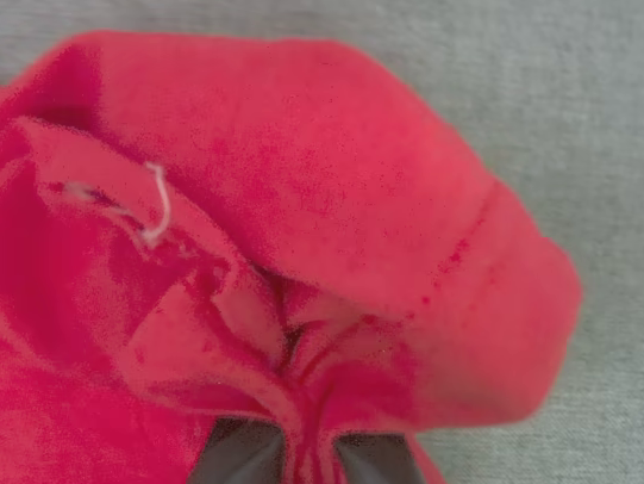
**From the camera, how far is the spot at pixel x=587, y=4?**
153 mm

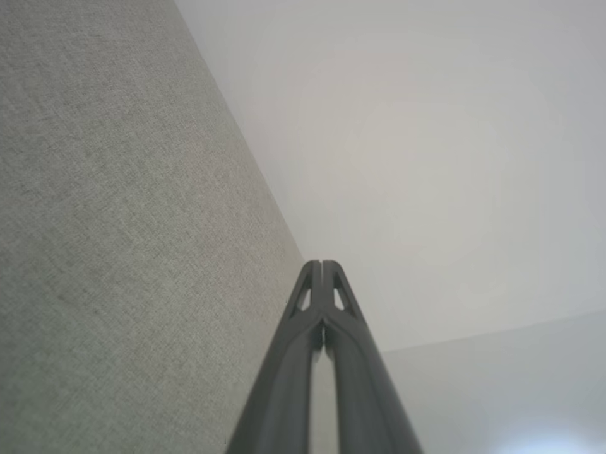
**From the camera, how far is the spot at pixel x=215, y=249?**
254 mm

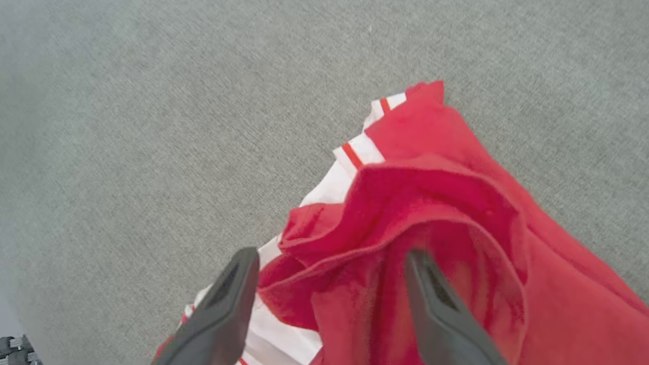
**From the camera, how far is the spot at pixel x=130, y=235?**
219 mm

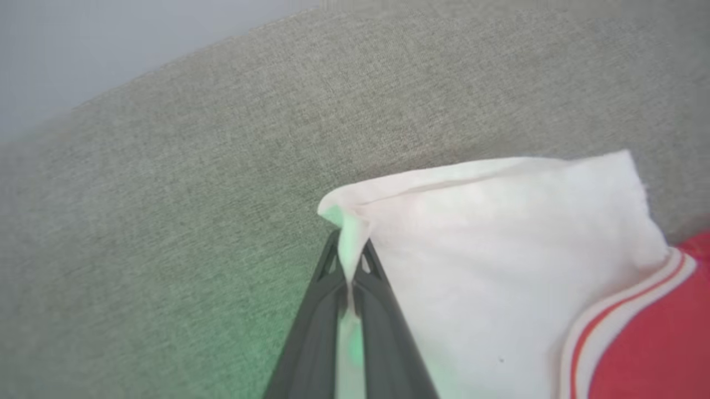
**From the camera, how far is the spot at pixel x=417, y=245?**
116 mm

